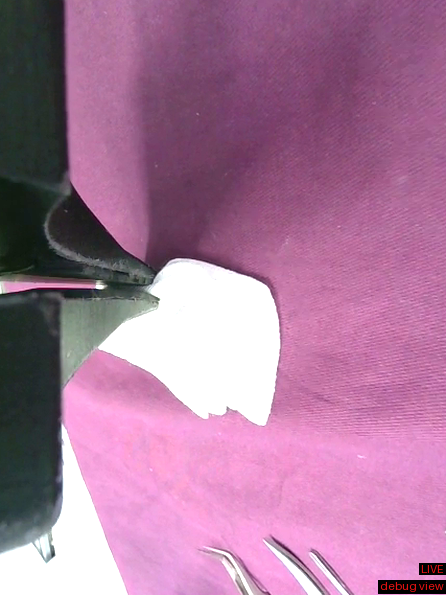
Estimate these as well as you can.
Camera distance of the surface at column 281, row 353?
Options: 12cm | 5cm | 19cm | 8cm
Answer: 12cm
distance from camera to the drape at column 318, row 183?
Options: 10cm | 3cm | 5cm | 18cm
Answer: 10cm
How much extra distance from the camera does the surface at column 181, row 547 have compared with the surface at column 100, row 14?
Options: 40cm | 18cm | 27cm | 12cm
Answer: 12cm
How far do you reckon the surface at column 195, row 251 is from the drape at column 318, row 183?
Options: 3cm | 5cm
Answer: 5cm
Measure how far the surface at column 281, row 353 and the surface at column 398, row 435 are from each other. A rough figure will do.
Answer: 4cm.
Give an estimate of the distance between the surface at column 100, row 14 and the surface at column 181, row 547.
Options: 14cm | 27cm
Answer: 27cm
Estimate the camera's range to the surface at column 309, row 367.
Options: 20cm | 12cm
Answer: 12cm
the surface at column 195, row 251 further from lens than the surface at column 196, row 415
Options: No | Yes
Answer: No
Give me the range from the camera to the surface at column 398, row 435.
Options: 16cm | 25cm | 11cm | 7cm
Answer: 11cm
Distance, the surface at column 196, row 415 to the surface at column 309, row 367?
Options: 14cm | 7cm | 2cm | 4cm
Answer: 7cm
